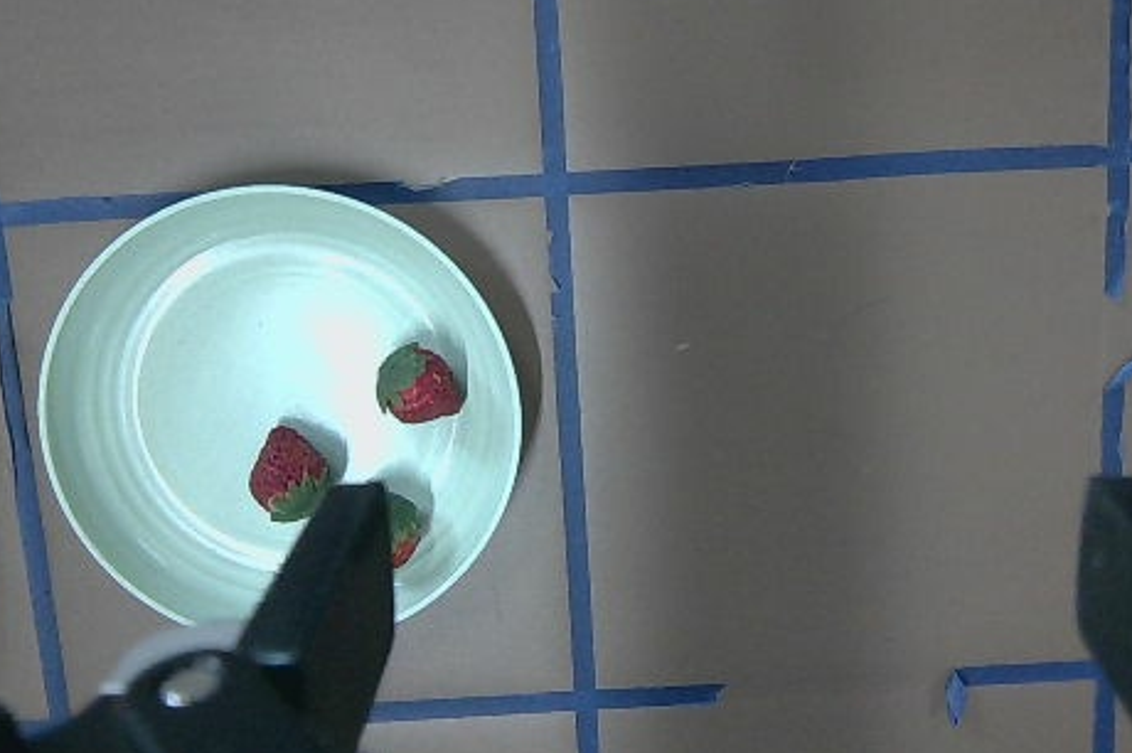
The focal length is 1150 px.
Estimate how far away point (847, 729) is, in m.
0.525
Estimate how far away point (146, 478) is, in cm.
49.1
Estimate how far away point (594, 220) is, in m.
0.486
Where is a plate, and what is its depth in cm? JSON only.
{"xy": [163, 360], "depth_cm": 48.5}
